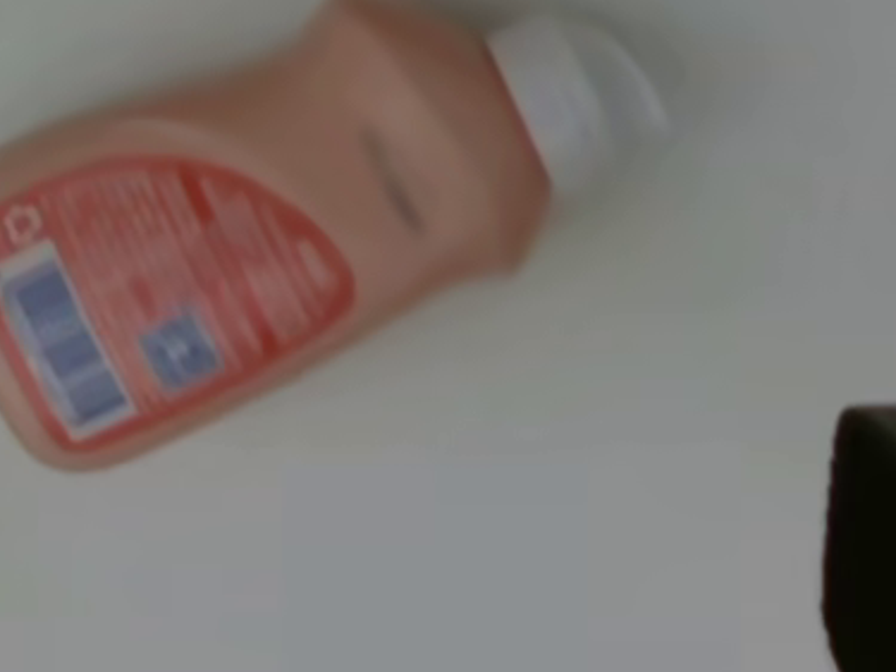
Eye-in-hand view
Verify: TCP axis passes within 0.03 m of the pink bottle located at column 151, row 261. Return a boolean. false
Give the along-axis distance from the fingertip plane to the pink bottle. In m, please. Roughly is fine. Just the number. 0.11
